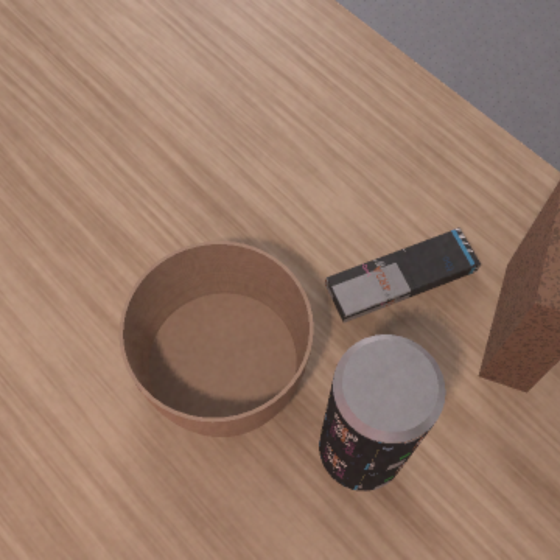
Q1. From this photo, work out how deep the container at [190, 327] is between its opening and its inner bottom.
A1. 2.3in

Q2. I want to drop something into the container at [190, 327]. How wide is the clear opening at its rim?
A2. 4.2in

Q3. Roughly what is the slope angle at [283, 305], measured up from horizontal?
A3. 82°

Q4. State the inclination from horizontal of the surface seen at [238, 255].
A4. 87°

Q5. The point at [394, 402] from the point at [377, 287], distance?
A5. 6.6in

